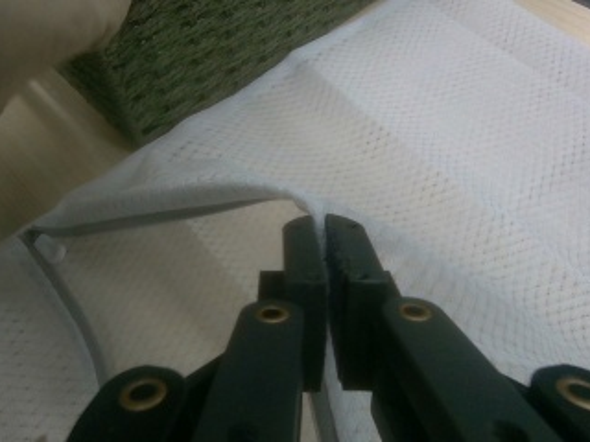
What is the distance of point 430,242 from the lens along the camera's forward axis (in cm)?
23.8

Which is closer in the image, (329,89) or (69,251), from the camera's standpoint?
(69,251)

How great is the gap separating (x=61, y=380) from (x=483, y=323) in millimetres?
217

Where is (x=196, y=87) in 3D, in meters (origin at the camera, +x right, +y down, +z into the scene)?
(-0.066, -0.090, 0.268)

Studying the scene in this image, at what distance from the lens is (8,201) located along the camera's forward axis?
0.836 ft

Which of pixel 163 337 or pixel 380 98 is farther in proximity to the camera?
pixel 380 98

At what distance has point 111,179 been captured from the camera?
26.0cm

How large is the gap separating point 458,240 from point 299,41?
7.66 inches

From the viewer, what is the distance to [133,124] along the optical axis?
0.825ft

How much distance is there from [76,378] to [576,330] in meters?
0.260

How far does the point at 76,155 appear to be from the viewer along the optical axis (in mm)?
273

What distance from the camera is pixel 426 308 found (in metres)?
0.071

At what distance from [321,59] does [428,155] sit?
115 mm

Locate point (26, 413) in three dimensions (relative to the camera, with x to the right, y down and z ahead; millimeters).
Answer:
(-130, 93, 188)

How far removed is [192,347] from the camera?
21.1 centimetres

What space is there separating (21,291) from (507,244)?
280mm

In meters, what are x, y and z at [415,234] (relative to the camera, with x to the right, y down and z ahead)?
(0.072, 0.008, 0.241)

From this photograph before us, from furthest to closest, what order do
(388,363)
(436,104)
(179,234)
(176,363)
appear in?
(436,104) → (179,234) → (176,363) → (388,363)

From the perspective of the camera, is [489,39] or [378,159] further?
[489,39]

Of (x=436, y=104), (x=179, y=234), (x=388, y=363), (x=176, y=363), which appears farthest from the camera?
(x=436, y=104)

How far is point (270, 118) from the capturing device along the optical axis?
11.21 inches

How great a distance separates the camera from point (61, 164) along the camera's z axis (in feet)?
0.884

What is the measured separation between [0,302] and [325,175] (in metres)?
0.202
